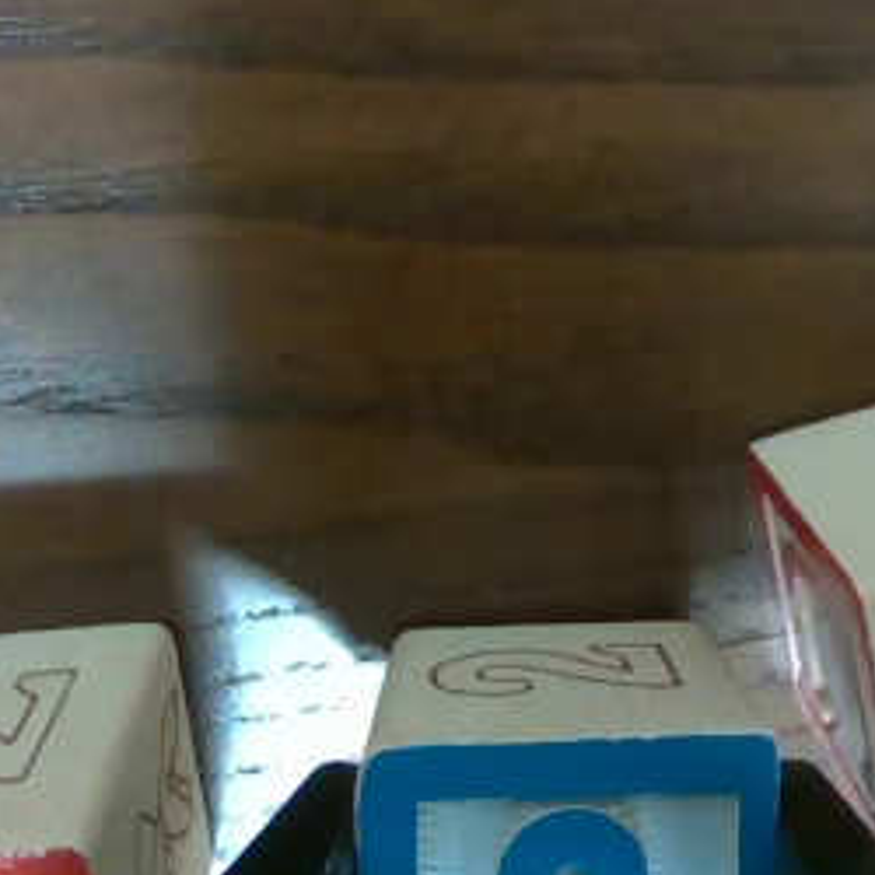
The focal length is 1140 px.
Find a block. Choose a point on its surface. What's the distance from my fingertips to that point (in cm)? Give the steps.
Where the fingertips would meet: pixel (547, 826), depth: about 9.5 cm
Block: pixel (568, 757), depth: about 8.0 cm
Ahead = object depth - fingertip depth = 8.0 - 9.5 = -1.5 cm
Right of the fingertips: about 0.2 cm
Down from the fingertips: about -1.0 cm
Distance = sqrt(ahead^2 + right^2 + down^2) = sqrt((-1.5)^2 + 0.2^2 + (-1.0)^2) = 1.8 cm
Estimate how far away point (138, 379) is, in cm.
9.6
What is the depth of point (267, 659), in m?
0.107
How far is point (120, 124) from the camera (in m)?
0.089
